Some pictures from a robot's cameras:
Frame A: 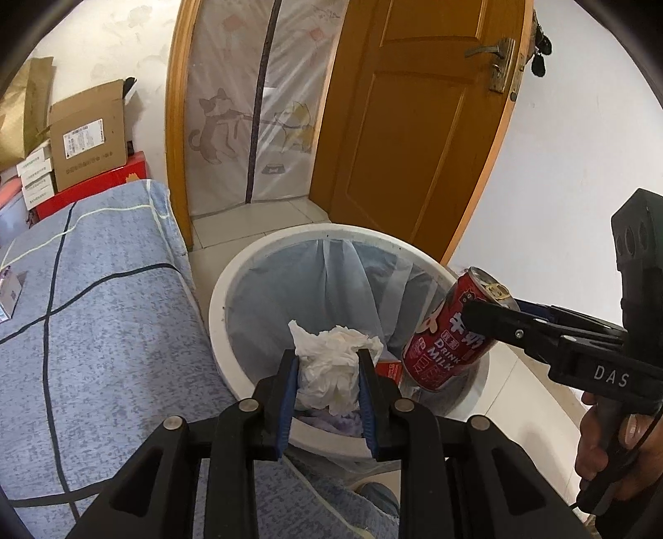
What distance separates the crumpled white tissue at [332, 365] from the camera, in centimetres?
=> 11.1
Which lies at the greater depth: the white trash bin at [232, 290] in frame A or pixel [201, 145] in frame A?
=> pixel [201, 145] in frame A
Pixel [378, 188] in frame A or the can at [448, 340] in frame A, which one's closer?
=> can at [448, 340] in frame A
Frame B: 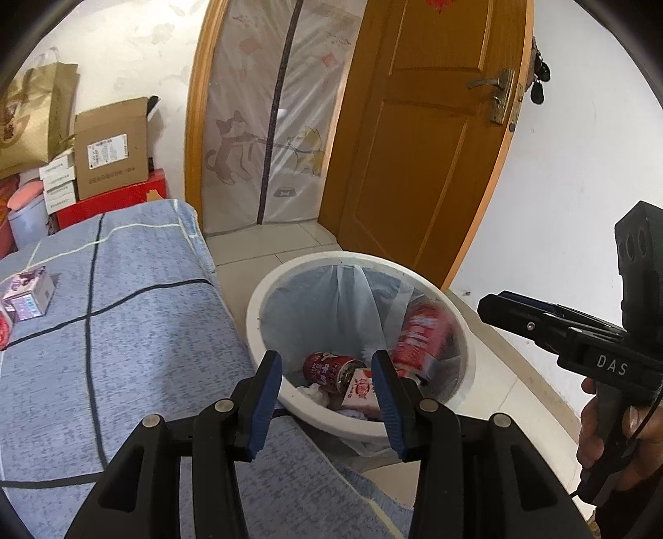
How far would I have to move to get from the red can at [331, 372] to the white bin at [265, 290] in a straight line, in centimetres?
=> 12.7
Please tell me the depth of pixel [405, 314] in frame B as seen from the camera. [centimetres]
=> 34.0
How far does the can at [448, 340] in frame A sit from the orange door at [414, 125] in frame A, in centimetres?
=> 78.4
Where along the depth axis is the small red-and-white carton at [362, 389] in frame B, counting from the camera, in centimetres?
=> 26.1
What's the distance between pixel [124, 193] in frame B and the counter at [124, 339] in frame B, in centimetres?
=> 64.5
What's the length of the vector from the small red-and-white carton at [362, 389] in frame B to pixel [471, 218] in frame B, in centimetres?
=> 57.0
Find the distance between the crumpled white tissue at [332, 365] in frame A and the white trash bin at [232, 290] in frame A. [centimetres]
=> 12.3
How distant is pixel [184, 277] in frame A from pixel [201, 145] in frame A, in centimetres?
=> 107.6
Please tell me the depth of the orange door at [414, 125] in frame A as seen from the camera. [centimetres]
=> 66.0
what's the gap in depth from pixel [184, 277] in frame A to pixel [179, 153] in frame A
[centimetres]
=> 47.7
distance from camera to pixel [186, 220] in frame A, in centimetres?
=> 88.4
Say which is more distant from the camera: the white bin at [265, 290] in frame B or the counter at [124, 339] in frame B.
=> white bin
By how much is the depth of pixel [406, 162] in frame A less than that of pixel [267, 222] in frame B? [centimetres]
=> 71.2
